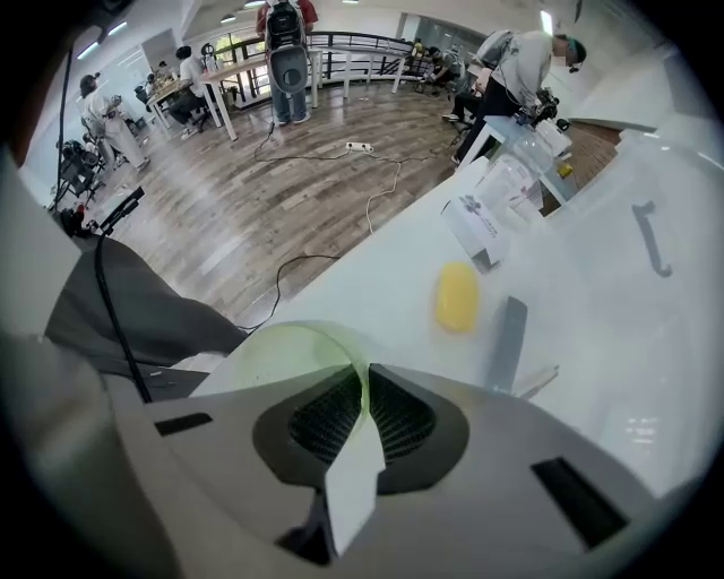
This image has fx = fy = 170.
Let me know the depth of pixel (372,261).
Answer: The camera is 8.5 inches from pixel (372,261).
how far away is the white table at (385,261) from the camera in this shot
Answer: Maybe 8.5 inches.
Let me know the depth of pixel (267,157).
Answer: 48.1 inches or so.
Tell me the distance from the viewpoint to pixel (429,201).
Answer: The camera is 10.3 inches from pixel (429,201).
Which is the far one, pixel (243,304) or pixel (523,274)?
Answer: It's pixel (243,304).
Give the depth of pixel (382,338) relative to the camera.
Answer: It's about 7.4 inches away.
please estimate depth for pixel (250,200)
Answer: It's 42.5 inches away.
